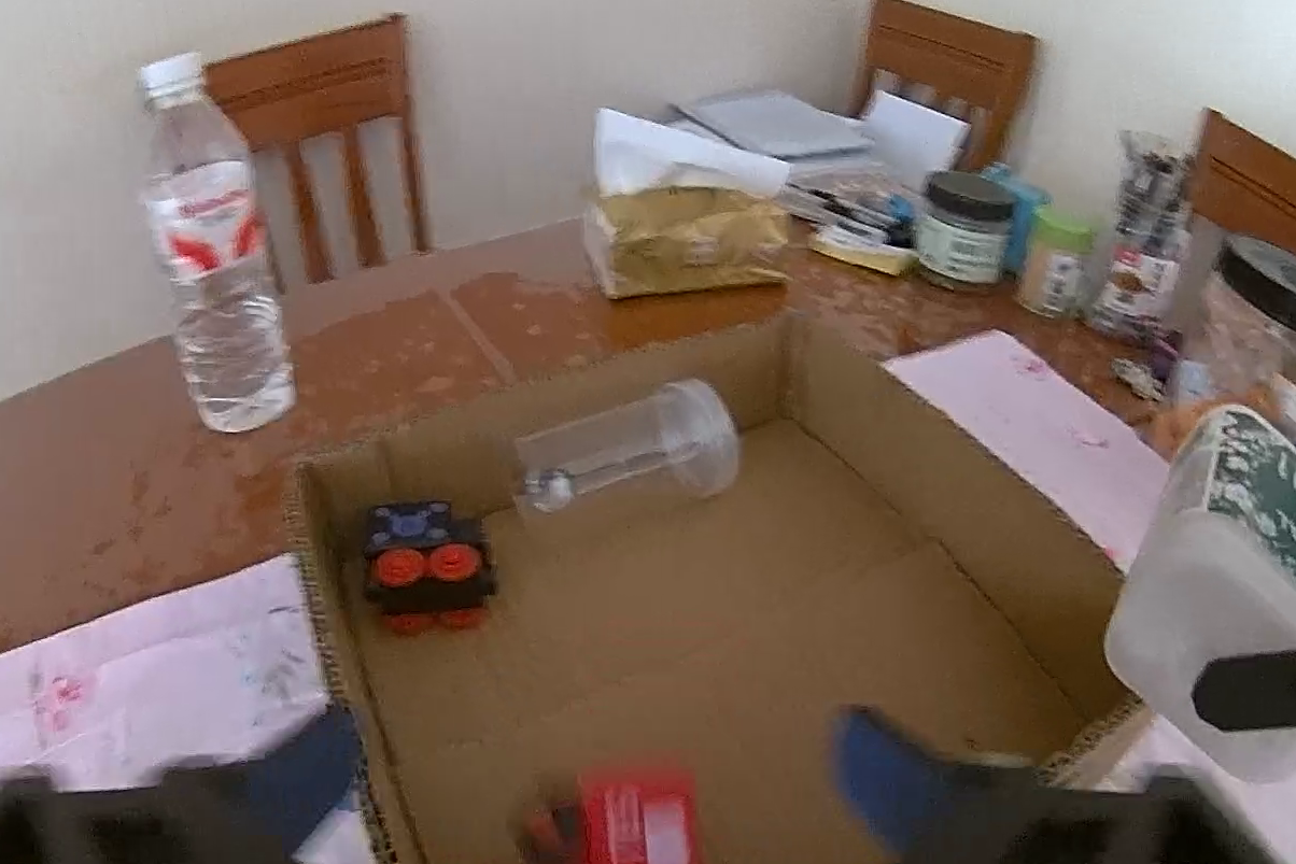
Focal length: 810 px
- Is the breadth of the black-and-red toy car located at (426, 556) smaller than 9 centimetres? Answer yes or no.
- yes
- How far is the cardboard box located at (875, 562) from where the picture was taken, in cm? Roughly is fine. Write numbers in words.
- thirty-three centimetres
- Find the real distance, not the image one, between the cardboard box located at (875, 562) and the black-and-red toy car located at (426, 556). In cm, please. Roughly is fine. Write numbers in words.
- nineteen centimetres
